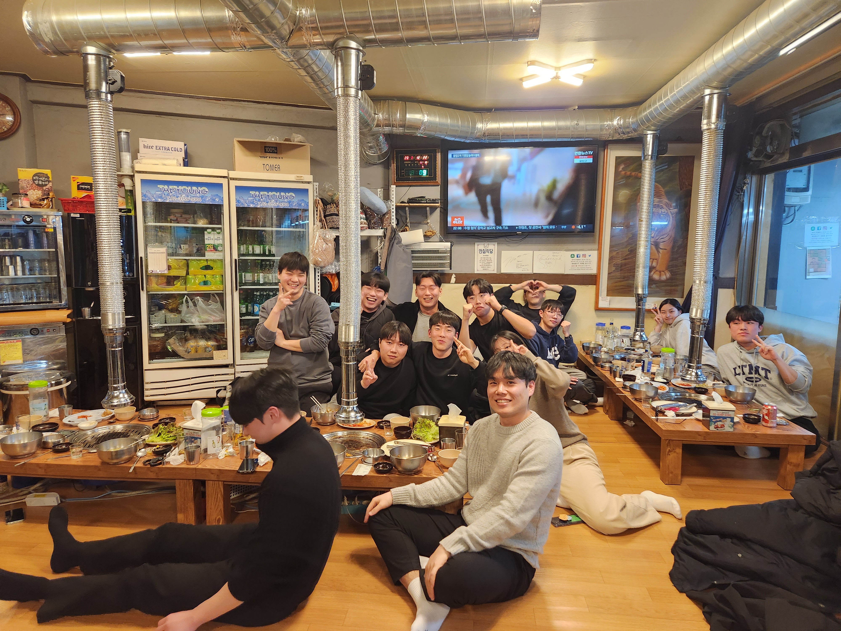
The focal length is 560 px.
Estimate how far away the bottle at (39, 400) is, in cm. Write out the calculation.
Opposite edges: (43, 379), (42, 421)
Real size ≈ 22.6 cm
Size in the image = √((43 − 42)² + (421 − 379)²) = 42 px
Depth = focal length × real size / size in the image = 560 × 22.6 / 42 = 301.3 cm
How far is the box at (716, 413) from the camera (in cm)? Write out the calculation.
Opposite edges: (702, 415), (734, 415)
Real size ≈ 17.5 cm
Size in the image = 734 − 702 = 32 px
Depth = focal length × real size / size in the image = 560 × 17.5 / 32 = 306.2 cm
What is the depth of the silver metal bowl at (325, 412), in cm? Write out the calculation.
Opposite edges: (310, 407), (340, 407)
Real size ≈ 16.0 cm
Size in the image = 340 − 310 = 30 px
Depth = focal length × real size / size in the image = 560 × 16.0 / 30 = 298.7 cm
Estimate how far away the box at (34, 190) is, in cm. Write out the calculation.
Opposite edges: (36, 168), (36, 207)
Real size ≈ 27.9 cm
Size in the image = 207 − 168 = 39 px
Depth = focal length × real size / size in the image = 560 × 27.9 / 39 = 400.6 cm
